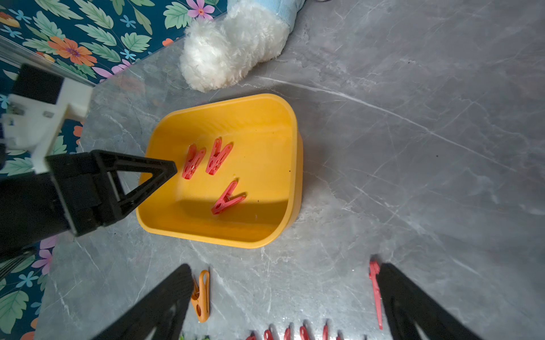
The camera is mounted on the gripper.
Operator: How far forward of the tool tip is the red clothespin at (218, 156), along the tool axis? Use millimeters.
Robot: 219
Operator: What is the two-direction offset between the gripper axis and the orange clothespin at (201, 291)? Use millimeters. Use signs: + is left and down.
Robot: +108, +174
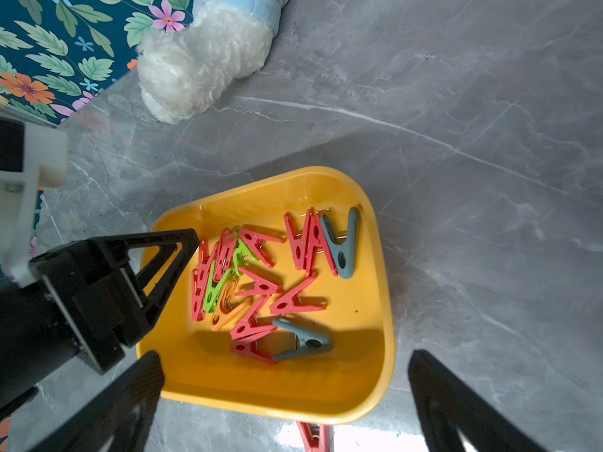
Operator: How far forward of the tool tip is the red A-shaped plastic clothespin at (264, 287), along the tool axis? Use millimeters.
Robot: 141
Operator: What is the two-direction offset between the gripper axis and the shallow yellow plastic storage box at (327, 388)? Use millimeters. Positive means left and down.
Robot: -36, +97
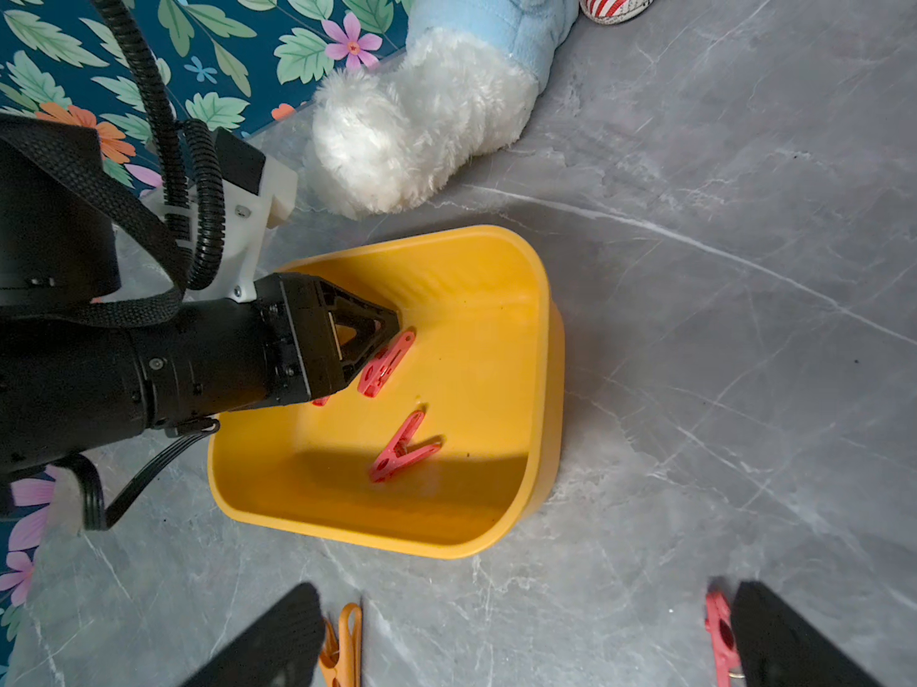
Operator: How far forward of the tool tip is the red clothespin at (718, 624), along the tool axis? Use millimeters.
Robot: 63
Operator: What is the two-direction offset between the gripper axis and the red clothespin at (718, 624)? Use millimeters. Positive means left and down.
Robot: -94, +98
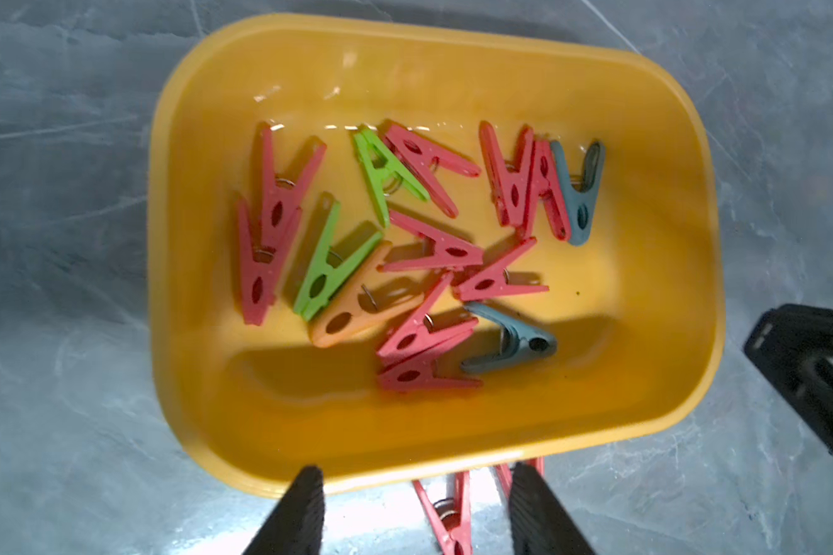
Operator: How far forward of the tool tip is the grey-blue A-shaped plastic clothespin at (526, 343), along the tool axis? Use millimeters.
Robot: 121
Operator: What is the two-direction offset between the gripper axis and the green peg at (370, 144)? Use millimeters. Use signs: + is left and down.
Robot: +28, -33
